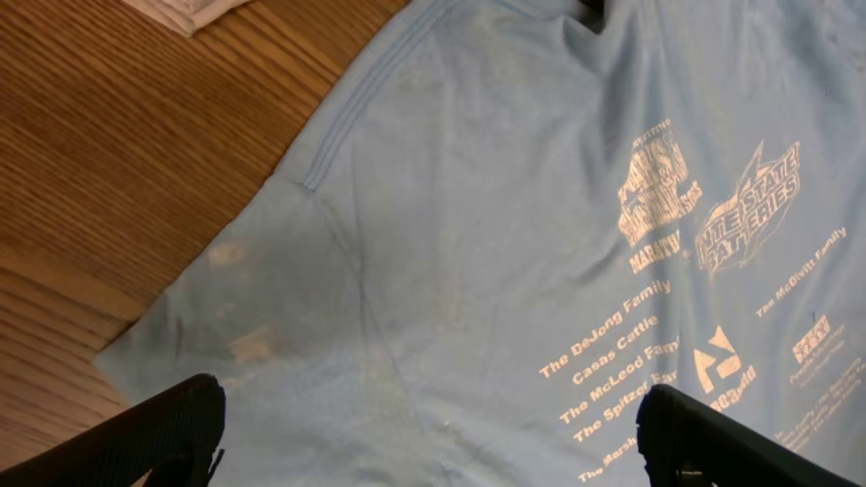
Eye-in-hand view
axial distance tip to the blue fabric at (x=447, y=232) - 169 millimetres
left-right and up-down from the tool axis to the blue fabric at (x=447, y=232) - right 8 millimetres / down 37 millimetres
